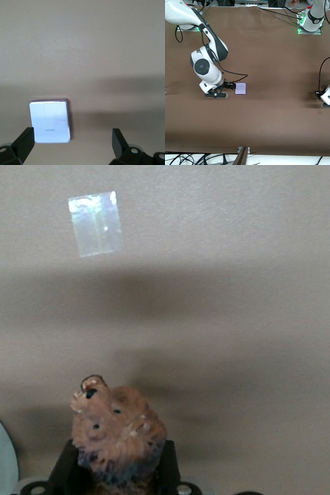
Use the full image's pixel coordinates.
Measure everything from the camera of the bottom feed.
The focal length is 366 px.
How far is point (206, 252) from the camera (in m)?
0.187
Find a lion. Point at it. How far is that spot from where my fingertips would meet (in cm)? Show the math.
Where the fingertips would meet: at (119, 462), depth ≈ 16.4 cm
Lion: at (117, 440), depth ≈ 13.7 cm
Forward = object depth - fingertip depth = 13.7 - 16.4 = -2.7 cm
Right of the fingertips ≈ 0.1 cm
Down from the fingertips ≈ -1.8 cm
Distance = √(forward² + right² + down²) = √((-2.7)² + 0.1² + (-1.8)²) = 3.2 cm
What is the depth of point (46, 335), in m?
0.198
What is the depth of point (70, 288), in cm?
19.2
